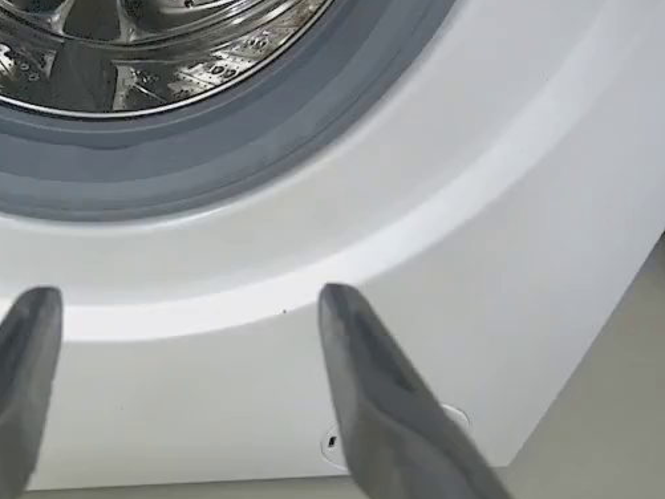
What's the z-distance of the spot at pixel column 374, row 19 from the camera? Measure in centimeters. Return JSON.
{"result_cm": 30}

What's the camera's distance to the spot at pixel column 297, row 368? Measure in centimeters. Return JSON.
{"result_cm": 43}

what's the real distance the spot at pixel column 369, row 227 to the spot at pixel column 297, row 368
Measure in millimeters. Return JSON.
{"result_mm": 114}

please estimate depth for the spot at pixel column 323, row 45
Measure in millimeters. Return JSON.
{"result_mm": 330}

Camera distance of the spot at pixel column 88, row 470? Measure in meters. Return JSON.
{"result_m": 0.50}

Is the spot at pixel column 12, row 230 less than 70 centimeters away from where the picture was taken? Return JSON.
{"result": true}

